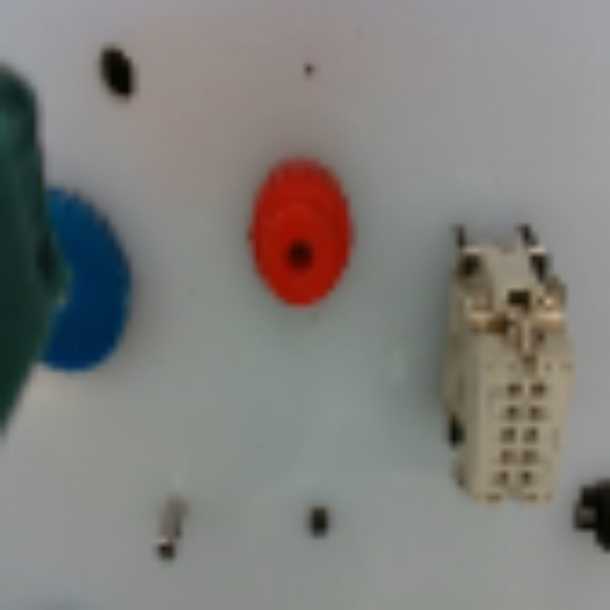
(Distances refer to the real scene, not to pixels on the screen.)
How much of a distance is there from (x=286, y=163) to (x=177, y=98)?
0.232 feet

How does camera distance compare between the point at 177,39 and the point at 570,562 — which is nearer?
the point at 177,39

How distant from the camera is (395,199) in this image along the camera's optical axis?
30.4 centimetres

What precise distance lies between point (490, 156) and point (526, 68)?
0.05 meters

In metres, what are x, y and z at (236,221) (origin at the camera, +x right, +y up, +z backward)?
(-0.041, 0.048, -0.308)

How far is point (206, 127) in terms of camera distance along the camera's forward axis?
0.957 ft

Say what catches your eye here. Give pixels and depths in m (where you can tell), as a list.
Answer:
- blue gear (76, 286)
- red gear (301, 228): 0.276 m

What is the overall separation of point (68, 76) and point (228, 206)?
4.77 inches

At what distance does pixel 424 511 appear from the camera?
14.68 inches

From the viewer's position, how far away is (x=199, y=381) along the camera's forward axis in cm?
34.1

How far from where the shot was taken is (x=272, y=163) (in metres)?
0.30

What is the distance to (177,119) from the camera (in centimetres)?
29.1

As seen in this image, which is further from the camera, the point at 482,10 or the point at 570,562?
the point at 570,562

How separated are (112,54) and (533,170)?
25.0 cm

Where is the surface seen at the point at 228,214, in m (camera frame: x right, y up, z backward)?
(-0.045, 0.052, -0.307)

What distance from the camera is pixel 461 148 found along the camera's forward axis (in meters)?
0.29

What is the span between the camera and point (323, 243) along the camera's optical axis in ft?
0.92
